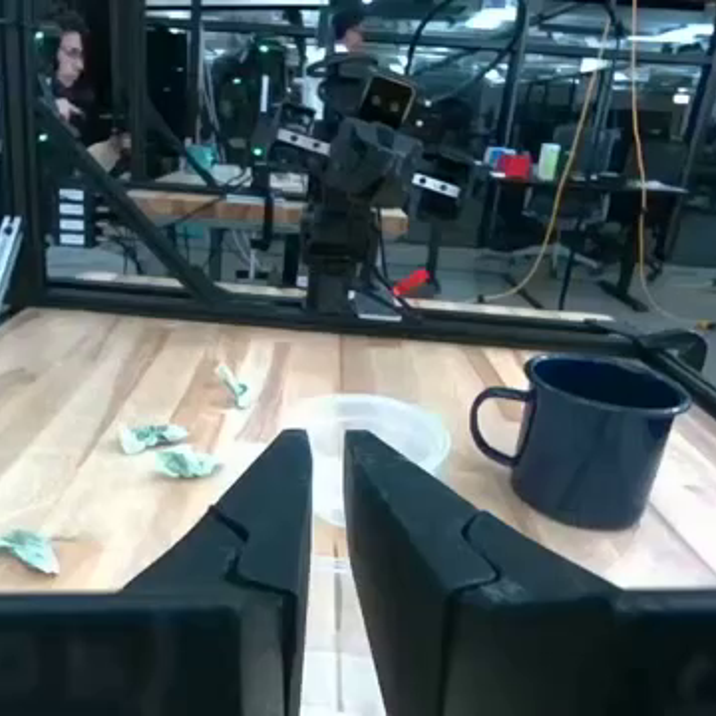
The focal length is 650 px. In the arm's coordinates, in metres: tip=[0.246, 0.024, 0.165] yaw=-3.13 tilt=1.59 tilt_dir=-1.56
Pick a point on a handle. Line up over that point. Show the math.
Handle: at (506, 394)
Going straight down, the gripper lands: below the picture
Gap right in the picture ~ 0.152 m
Gap up in the picture ~ 0.323 m
Picture right, in the arm's axes = (cos(yaw), sin(yaw)) = (cos(-3.13), sin(-3.13)) = (-1.000, -0.012)
Picture up, in the arm's axes = (-sin(yaw), cos(yaw)) = (0.012, -1.000)
Move = gap right * picture right + gap up * picture up = 0.152 * (-1.000, -0.012) + 0.323 * (0.012, -1.000) = (-0.148, -0.325) m
Goal = tip + move = (0.246, 0.024) + (-0.148, -0.325) = (0.098, -0.301) m
Distance to move = sqrt((-0.148)**2 + (-0.325)**2) = 0.357 m
Lined up to begin with (within 0.02 m)? 0.357 >= 0.02, so no
